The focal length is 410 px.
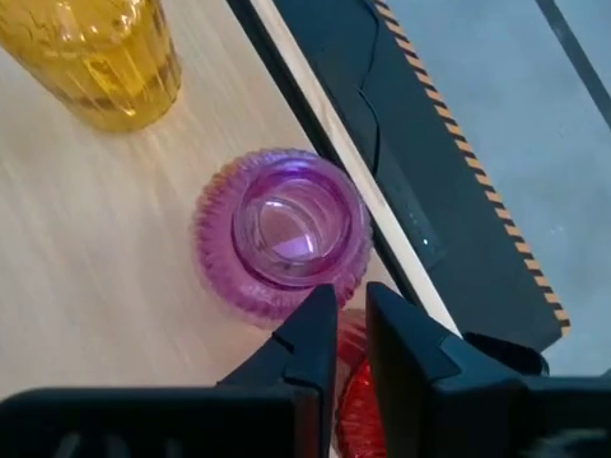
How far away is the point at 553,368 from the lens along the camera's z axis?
4.230 ft

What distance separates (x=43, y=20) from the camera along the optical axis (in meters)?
0.13

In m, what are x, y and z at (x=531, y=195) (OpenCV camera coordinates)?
(0.752, -0.112, 1.353)

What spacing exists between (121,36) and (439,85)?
1366mm

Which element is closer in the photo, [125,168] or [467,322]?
[125,168]

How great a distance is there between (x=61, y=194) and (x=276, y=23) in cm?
26.5

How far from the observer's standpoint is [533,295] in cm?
128.9

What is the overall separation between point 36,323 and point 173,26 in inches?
6.62

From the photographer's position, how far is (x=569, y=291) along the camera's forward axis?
1.33m

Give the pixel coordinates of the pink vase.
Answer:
[283, 235]

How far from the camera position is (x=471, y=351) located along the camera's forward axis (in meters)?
0.07

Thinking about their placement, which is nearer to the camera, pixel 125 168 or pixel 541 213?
pixel 125 168

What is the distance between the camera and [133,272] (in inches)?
8.16

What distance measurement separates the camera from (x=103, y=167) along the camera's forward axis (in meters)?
0.21

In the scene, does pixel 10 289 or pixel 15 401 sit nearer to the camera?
pixel 15 401

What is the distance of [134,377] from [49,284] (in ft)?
0.20

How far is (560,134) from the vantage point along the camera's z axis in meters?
1.40

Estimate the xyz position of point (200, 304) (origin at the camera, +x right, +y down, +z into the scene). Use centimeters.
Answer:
(-5.3, 3.9, 21.1)
